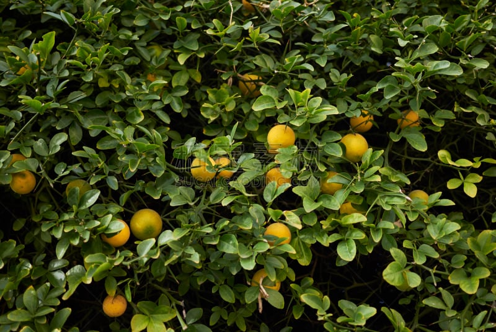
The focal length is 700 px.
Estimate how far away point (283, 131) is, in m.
0.985
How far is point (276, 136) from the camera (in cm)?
98.6
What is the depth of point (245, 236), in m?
0.933
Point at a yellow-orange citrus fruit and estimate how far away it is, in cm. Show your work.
Position in the image: (146, 224)
Endpoints: (129, 226), (161, 221)
Size in the image = √((161 − 129)² + (226 − 221)²) = 32 px
Real size ≈ 4.4 cm
Distance = focal length × real size ÷ size in the image = 700 × 4.4 ÷ 32 = 96.3 cm
